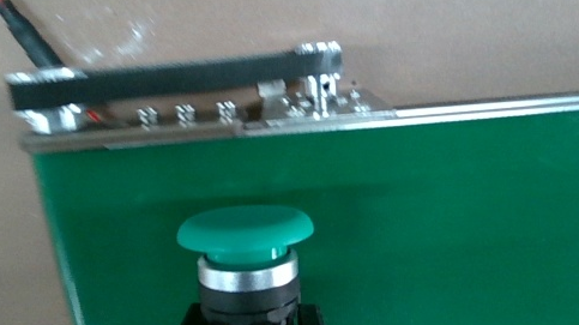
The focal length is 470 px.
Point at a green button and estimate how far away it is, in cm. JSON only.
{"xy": [246, 235], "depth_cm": 12.9}
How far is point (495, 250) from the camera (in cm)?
17.9
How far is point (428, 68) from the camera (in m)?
0.229
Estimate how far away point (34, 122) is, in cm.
16.5
